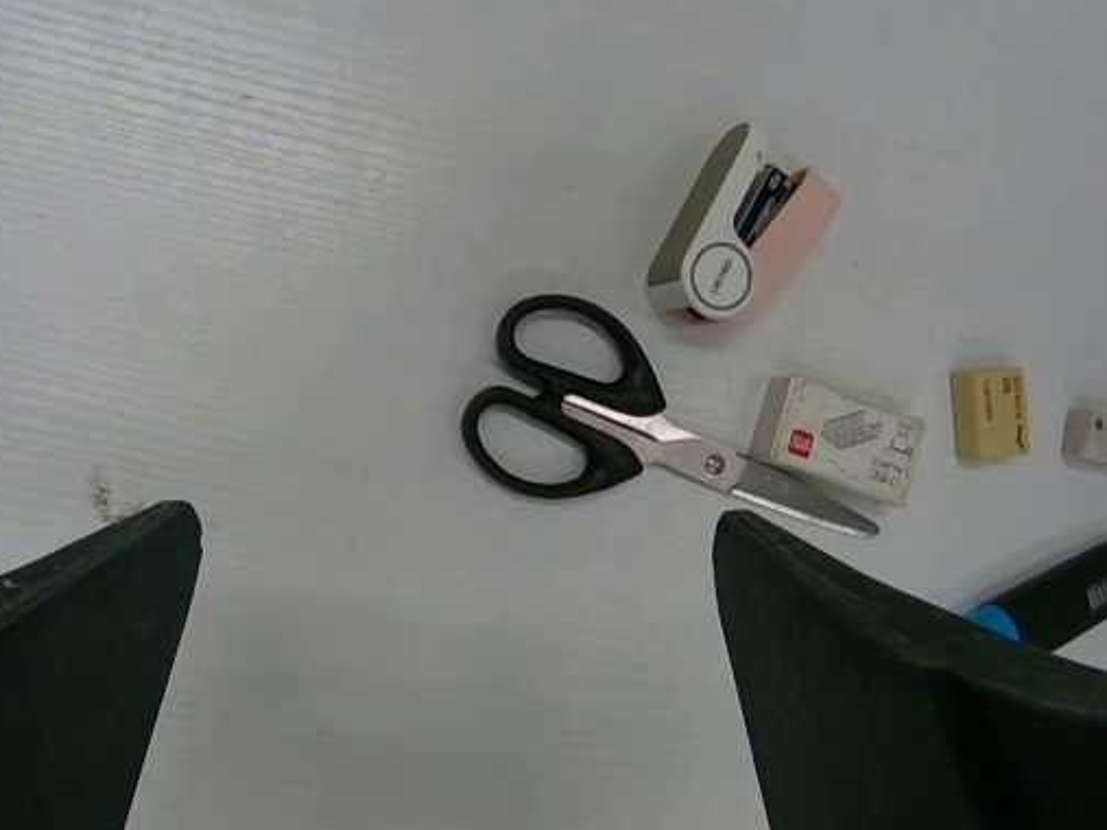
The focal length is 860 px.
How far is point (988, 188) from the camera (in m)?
0.311
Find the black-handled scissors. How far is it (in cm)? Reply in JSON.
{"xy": [612, 435], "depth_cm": 27.6}
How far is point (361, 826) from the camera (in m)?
0.268
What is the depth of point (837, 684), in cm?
9.8
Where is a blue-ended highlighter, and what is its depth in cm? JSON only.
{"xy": [1070, 588], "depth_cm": 31.0}
